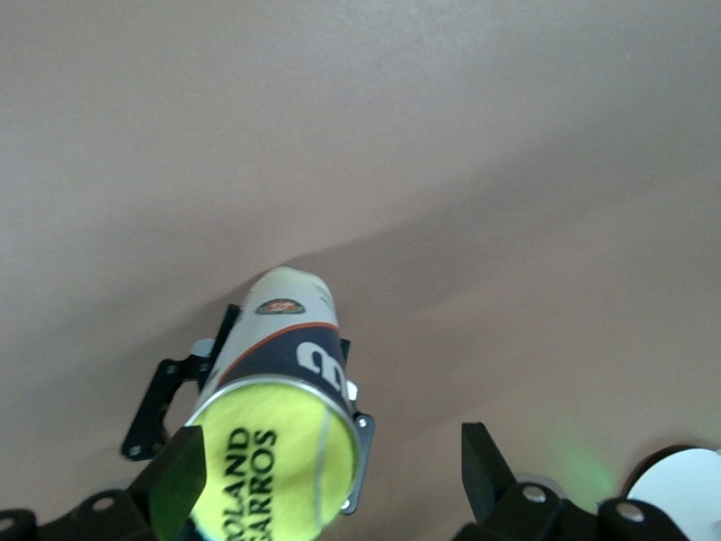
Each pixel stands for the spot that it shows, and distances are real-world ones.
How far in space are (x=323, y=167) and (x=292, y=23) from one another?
0.10 m

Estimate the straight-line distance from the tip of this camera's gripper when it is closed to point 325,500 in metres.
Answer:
0.03

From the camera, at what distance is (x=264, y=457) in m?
0.16

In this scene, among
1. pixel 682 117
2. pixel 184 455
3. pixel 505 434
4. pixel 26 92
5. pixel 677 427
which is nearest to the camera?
pixel 184 455

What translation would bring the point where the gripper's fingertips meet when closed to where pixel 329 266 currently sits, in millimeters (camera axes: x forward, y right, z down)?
(212, -18, -65)

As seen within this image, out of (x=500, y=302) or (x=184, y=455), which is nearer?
(x=184, y=455)

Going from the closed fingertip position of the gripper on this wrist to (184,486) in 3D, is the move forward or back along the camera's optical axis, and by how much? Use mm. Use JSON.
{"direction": "back", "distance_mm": 34}

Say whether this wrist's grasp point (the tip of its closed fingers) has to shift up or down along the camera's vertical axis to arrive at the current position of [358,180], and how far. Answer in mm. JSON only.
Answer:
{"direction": "up", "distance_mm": 135}

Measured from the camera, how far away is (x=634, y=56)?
365 millimetres

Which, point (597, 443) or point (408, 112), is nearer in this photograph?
point (408, 112)

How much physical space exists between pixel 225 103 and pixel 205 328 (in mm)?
185

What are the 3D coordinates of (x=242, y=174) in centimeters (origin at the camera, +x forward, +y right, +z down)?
(34.0, -9.4, -7.7)

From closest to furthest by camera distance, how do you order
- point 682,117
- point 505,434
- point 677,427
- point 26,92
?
point 26,92 < point 682,117 < point 505,434 < point 677,427

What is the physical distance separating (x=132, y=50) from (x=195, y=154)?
0.260 ft

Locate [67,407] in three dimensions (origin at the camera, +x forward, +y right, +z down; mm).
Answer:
(374, -257, 117)

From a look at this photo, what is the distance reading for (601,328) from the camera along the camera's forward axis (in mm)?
450

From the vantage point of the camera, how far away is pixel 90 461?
394 mm

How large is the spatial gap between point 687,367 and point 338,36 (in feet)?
1.67

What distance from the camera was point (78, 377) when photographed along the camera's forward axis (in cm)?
36.7

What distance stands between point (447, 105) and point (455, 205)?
83 millimetres

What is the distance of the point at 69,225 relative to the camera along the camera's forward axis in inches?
12.96

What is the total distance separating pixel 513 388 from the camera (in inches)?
17.83

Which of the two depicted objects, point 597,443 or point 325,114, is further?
point 597,443

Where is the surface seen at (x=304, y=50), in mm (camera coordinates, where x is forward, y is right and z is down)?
(320, -43, -164)

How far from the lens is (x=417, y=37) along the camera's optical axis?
33.1cm

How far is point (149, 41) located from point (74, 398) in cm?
29.7

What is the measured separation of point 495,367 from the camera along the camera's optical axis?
1.446 ft
